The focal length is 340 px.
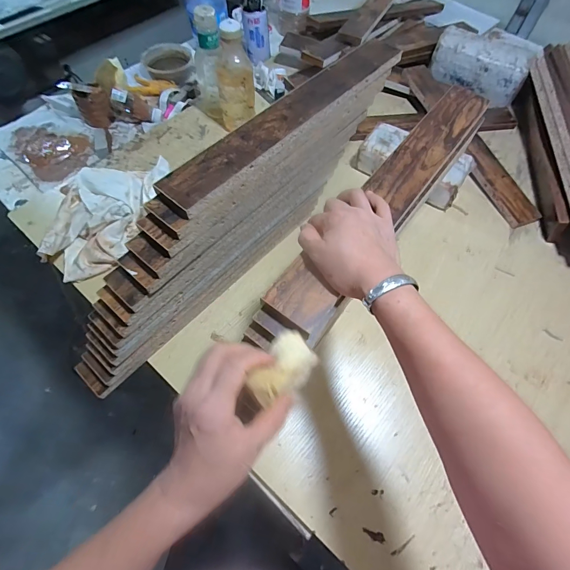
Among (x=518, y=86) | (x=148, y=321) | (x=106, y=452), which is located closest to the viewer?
(x=148, y=321)

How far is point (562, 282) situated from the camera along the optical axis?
0.611 m

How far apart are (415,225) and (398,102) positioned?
0.395m

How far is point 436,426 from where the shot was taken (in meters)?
0.247

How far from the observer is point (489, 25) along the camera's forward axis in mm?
1041

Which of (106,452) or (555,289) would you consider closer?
(555,289)

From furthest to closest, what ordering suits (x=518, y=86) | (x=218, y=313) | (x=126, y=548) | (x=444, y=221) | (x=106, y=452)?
(x=106, y=452) > (x=518, y=86) > (x=444, y=221) > (x=218, y=313) > (x=126, y=548)

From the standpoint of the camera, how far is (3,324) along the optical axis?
4.568 feet

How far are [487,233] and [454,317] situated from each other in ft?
0.695

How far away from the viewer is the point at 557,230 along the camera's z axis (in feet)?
2.061

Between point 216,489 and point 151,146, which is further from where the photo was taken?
point 151,146

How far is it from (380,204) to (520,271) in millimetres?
405

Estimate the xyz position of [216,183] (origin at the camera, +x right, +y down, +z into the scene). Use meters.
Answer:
(-0.080, -0.119, 0.398)

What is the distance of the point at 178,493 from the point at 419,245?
549 mm

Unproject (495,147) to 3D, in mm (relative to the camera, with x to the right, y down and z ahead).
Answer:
(480, -314, 772)

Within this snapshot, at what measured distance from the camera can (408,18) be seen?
1018mm

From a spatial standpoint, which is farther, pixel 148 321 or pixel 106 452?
pixel 106 452

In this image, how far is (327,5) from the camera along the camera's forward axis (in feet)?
3.482

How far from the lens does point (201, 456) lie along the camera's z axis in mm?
254

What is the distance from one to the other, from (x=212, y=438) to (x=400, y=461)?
1.061 feet

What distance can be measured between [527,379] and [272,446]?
0.405 metres

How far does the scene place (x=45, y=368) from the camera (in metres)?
1.350

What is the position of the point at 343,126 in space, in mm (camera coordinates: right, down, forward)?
(93, -254, 541)
